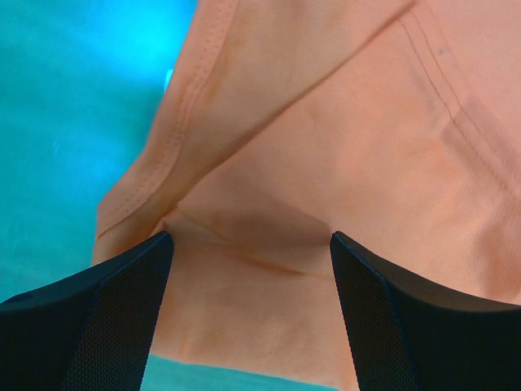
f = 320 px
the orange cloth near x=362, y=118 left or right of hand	right
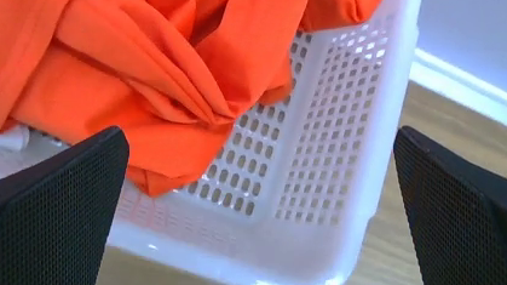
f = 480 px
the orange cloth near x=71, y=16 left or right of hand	left
